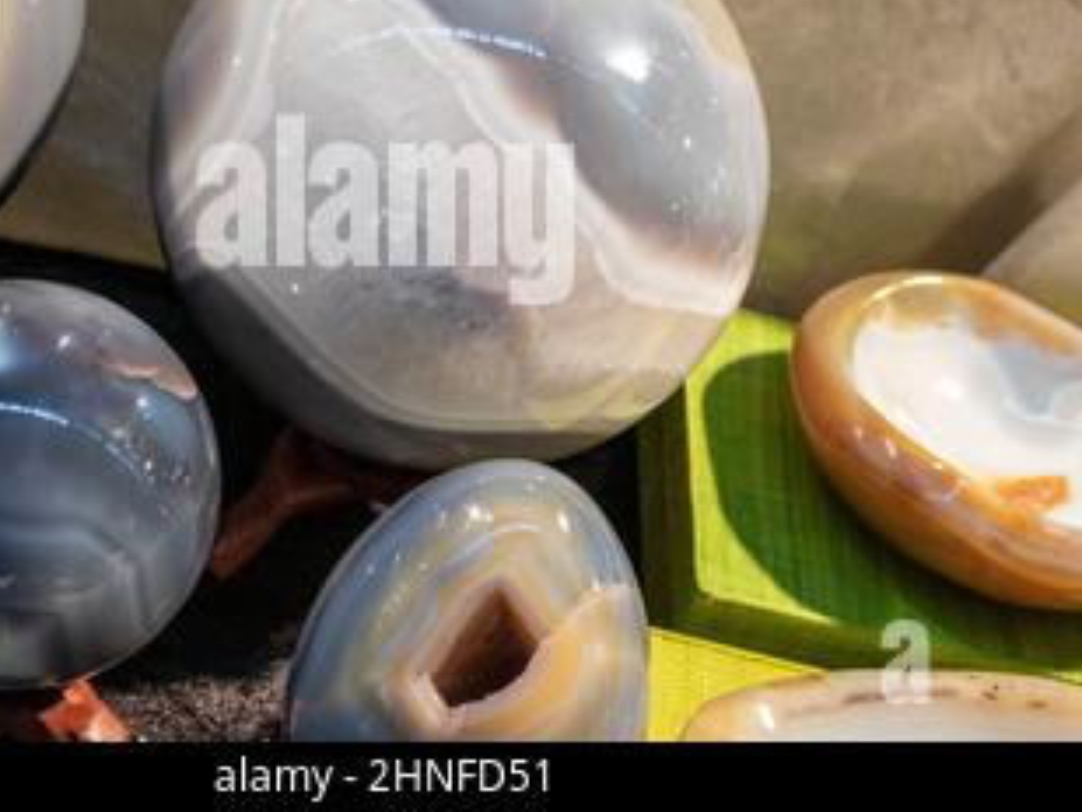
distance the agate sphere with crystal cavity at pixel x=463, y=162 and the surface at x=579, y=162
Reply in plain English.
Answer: From the agate sphere with crystal cavity at pixel x=463, y=162 to the surface at x=579, y=162 it is 2.1 cm.
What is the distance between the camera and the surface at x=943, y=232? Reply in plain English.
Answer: From the viewpoint of this photo, the surface at x=943, y=232 is 59.9 cm away.
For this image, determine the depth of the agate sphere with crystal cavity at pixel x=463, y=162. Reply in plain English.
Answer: As far as I can tell, the agate sphere with crystal cavity at pixel x=463, y=162 is 47.8 cm from the camera.
